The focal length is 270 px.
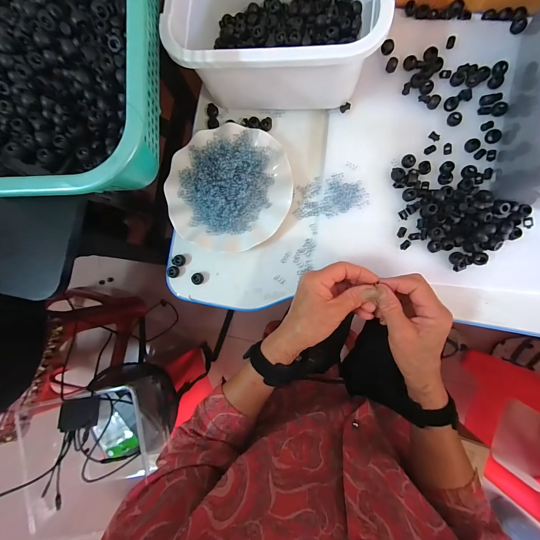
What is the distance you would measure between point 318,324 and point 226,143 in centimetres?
28.7

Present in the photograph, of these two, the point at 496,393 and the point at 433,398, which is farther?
the point at 496,393

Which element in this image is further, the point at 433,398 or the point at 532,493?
the point at 532,493

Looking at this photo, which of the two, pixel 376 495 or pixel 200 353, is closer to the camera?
pixel 376 495

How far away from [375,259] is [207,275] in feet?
0.814

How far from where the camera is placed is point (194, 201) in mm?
401

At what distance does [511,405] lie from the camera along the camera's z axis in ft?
3.098

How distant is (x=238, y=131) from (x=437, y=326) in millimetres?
364

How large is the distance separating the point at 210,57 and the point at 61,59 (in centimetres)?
15.5

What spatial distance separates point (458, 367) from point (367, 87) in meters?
0.976

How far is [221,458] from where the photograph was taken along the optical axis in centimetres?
32.5

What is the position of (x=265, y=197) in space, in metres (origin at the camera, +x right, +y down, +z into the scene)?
(-0.006, -0.108, 0.399)

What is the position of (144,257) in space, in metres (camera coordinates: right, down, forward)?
(-0.288, -0.028, 0.617)

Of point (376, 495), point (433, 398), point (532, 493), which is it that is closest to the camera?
point (376, 495)

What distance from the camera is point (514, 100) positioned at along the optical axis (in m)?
0.360

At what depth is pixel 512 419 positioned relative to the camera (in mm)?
944

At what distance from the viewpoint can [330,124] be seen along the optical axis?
395 mm

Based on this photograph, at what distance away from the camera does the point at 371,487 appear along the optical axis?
284mm

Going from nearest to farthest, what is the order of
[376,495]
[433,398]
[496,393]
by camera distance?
[376,495] → [433,398] → [496,393]

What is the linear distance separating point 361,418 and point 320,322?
0.201 m

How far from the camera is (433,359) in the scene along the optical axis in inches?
11.83

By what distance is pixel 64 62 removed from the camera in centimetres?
28.6

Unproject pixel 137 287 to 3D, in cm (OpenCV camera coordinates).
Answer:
(-61.2, 7.9, 124.3)
